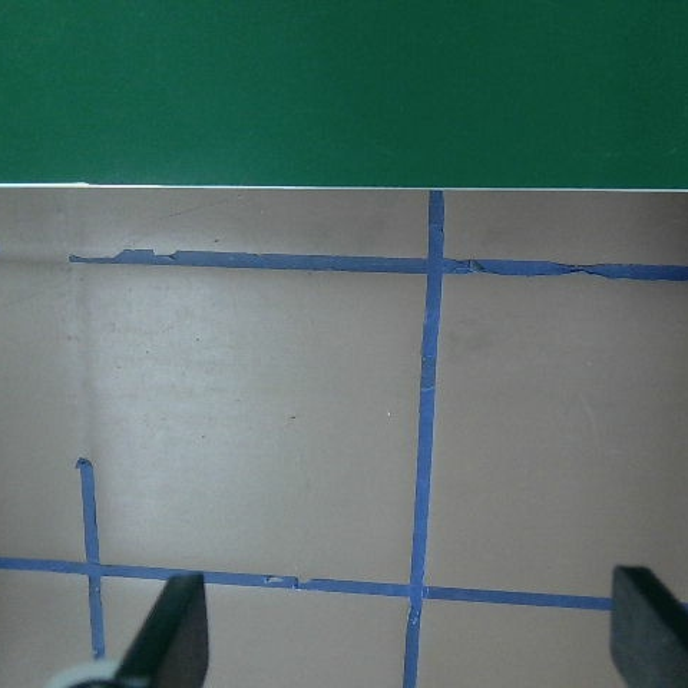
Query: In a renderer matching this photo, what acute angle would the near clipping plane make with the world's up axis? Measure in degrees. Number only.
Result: 77
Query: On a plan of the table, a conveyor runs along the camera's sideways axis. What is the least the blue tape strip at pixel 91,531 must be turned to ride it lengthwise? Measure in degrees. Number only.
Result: 90
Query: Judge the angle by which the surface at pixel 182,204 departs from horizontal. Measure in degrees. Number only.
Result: 0
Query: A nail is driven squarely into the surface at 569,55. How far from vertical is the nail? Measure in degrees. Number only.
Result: 3
